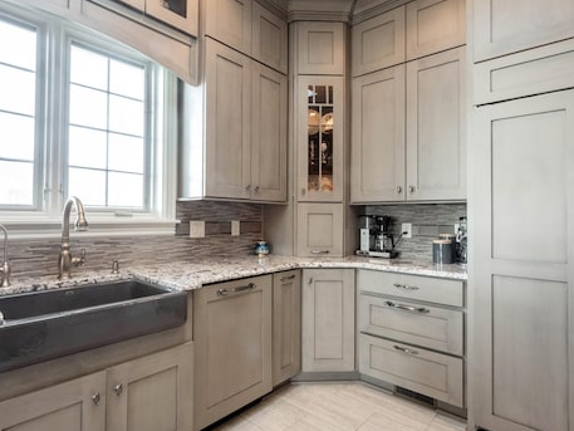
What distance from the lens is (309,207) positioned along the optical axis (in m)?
2.84

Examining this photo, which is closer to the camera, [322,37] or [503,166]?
[503,166]

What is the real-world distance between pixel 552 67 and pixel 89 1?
7.79ft

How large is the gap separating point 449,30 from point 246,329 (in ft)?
8.04

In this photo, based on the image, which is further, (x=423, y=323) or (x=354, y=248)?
(x=354, y=248)

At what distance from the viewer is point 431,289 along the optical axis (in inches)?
87.4

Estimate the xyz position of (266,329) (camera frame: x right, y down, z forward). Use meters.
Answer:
(-0.13, 0.74, 2.25)

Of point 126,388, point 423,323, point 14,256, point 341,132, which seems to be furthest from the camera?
point 341,132

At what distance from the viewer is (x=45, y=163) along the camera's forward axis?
189 cm

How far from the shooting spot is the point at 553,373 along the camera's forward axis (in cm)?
175

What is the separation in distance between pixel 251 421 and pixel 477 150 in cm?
206

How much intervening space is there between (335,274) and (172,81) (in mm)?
1820

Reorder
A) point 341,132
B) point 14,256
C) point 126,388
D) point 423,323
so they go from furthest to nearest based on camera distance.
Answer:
point 341,132 > point 423,323 > point 14,256 > point 126,388

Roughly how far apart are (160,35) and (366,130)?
5.42ft

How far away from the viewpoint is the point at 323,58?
285 centimetres

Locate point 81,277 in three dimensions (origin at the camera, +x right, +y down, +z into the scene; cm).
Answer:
(-106, 32, 177)

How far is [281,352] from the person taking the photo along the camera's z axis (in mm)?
2396

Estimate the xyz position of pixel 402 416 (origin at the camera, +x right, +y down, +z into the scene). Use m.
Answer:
(0.71, 1.24, 2.18)

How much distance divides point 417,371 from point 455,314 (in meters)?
0.46

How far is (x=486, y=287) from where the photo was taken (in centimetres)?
194

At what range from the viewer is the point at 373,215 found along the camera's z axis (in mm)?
3059

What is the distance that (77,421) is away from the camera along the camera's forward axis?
1.30m

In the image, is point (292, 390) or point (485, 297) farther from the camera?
point (292, 390)
